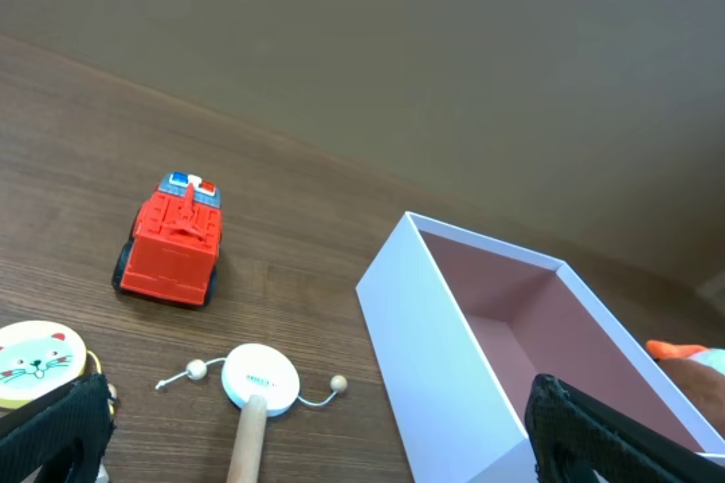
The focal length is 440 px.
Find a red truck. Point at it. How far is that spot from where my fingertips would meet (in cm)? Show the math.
Where the fingertips would meet: pixel (316, 396), depth ~ 9.5 cm
Red truck: pixel (168, 255), depth ~ 24.9 cm
Forward = object depth - fingertip depth = 24.9 - 9.5 = 15.4 cm
Right of the fingertips ~ -8.6 cm
Down from the fingertips ~ -2.6 cm
Total distance = sqrt(forward**2 + right**2 + down**2) = sqrt(15.4**2 + (-8.6)**2 + (-2.6)**2) = 17.8 cm
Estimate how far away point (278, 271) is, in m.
0.375
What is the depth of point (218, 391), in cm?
26.2
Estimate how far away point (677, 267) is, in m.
0.868
